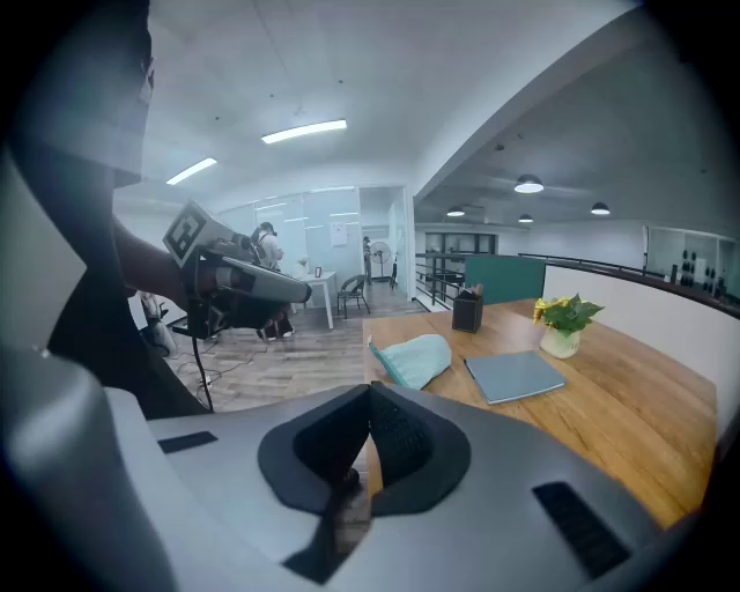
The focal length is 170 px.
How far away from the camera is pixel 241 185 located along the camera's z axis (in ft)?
8.866

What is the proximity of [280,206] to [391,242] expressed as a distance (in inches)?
94.09

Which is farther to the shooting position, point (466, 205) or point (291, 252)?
point (466, 205)

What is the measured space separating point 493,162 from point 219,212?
217.88 inches

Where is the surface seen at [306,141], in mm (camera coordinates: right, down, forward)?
(-1101, -2673, 2303)

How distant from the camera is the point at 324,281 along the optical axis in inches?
88.59

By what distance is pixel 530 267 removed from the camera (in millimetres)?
808

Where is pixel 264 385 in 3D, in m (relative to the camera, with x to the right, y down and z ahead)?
(-0.962, 0.796, 1.328)

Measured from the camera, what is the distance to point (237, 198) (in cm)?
277.4

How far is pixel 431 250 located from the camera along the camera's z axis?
4500 mm

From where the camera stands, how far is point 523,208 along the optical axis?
366.0cm

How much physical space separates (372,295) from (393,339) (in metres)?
3.339

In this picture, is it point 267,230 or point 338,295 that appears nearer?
point 267,230

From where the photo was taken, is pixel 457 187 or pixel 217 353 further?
pixel 457 187

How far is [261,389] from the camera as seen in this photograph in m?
1.276

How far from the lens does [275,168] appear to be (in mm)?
2676

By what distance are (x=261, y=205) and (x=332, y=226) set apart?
152.5cm

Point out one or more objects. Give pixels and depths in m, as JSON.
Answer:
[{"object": "pouch", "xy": [417, 357], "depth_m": 0.388}]
